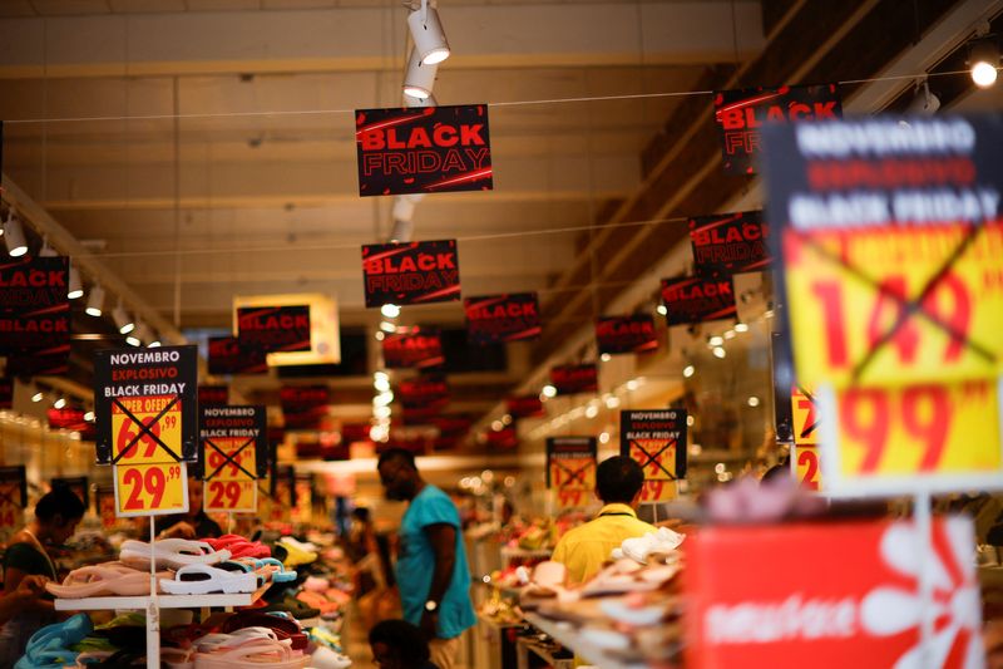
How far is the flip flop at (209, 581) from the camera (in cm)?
481.6
